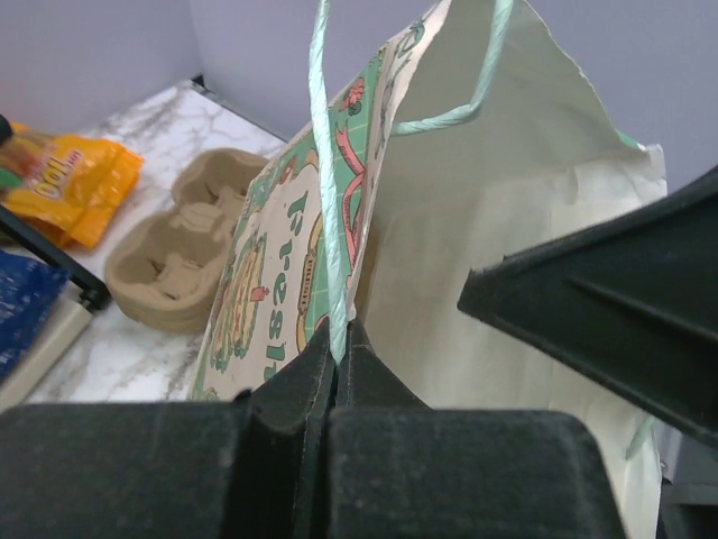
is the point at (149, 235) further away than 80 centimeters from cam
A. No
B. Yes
A
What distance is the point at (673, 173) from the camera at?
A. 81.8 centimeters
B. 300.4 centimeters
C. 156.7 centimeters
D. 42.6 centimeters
D
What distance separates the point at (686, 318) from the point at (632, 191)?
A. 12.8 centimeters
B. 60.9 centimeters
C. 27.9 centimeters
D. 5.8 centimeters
A
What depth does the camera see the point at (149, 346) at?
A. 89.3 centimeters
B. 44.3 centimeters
B
